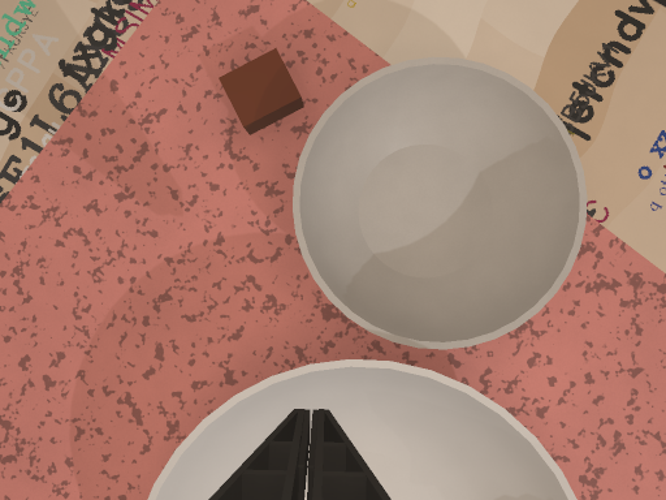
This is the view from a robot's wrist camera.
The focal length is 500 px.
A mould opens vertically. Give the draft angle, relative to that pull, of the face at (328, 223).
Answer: 40 degrees
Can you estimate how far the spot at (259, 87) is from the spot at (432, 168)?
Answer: 0.091 metres
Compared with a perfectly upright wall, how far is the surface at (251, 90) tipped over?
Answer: 90 degrees
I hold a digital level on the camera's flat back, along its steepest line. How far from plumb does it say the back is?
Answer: 88 degrees
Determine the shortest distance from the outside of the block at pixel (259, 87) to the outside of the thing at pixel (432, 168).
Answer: 0.025 metres
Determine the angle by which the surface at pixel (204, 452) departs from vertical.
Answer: 31 degrees
